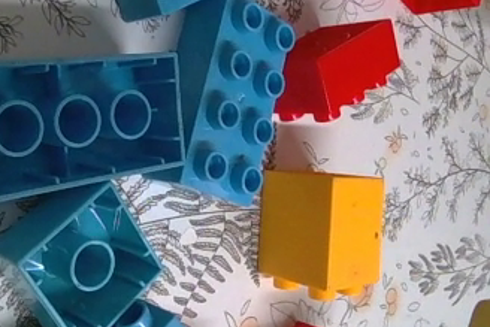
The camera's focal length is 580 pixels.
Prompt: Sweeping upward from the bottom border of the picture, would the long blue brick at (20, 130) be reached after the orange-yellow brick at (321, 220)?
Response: yes

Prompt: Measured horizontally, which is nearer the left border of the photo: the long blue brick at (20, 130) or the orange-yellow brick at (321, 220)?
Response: the long blue brick

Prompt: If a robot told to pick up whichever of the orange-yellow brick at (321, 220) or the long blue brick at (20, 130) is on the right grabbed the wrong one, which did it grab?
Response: the long blue brick

